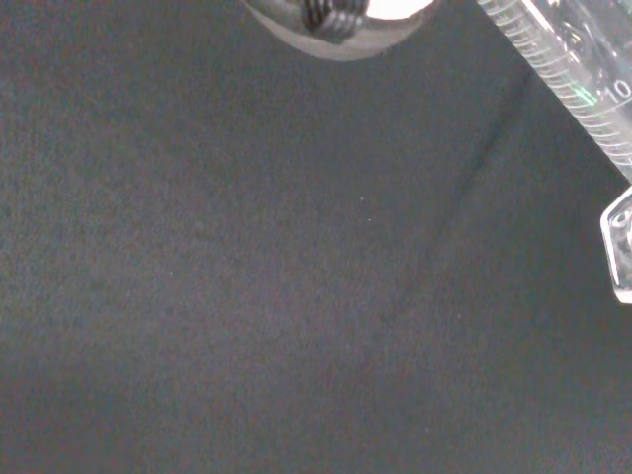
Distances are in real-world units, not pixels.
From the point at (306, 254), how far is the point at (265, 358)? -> Approximately 6.3 centimeters
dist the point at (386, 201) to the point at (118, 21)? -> Approximately 15.2 centimeters
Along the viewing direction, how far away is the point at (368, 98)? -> Approximately 29.4 centimeters
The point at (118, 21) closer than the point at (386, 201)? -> Yes
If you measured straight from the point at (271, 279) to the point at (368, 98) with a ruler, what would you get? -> Approximately 10.5 centimeters
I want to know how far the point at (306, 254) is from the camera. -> Approximately 31.4 centimeters
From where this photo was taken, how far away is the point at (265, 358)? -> Approximately 32.8 centimeters
